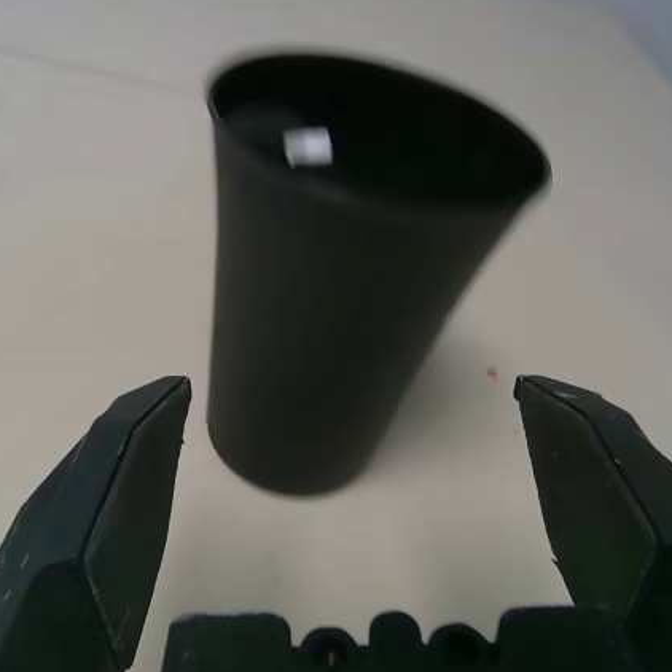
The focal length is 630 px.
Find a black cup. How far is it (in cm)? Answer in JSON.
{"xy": [344, 269], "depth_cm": 13.3}
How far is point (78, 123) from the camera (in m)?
0.354
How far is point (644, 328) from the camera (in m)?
0.314
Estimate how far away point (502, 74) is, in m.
0.578
